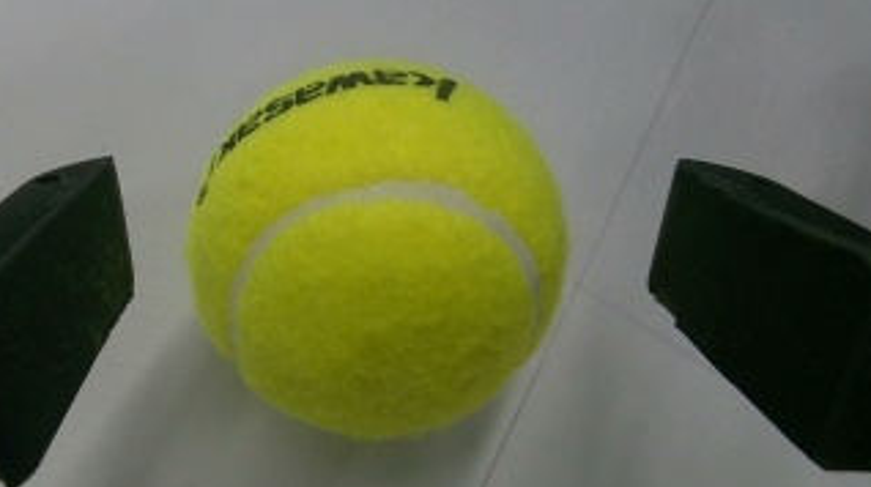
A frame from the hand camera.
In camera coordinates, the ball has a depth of 7.8 centimetres.
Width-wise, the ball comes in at 5.8 centimetres.
